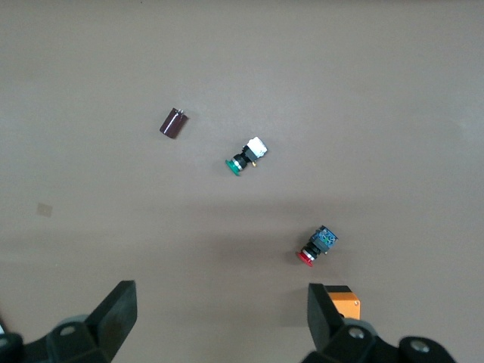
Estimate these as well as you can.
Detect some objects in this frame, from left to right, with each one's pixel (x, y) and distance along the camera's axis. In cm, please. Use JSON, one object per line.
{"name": "dark brown capacitor", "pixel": [173, 123], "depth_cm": 54.2}
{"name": "orange and black box", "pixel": [345, 302], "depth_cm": 53.6}

